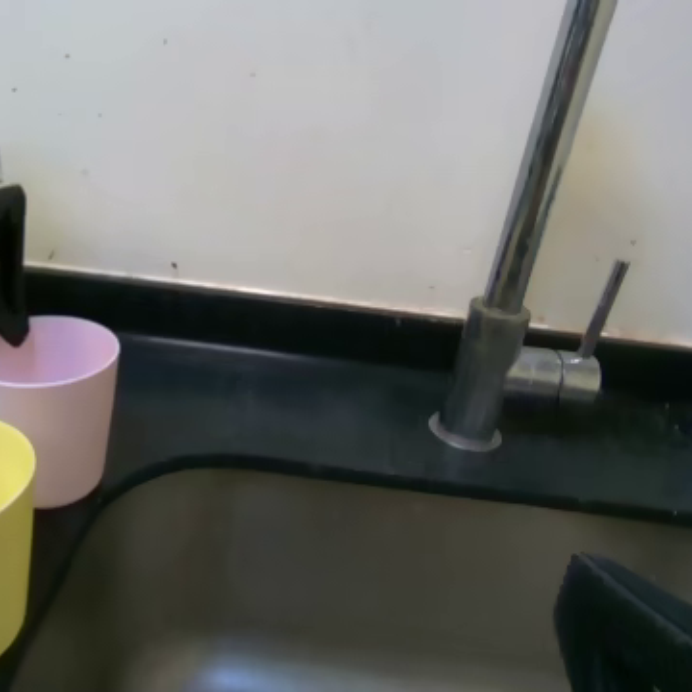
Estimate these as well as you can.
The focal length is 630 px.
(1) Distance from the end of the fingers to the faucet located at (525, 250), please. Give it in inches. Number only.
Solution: 13.9
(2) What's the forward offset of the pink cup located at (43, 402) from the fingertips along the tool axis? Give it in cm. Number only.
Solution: 18.7
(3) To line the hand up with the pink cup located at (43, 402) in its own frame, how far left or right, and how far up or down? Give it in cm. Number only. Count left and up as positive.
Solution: (10.6, -9.0)
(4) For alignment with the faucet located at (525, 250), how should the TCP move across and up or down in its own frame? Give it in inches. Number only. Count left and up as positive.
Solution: (-6.5, -2.1)
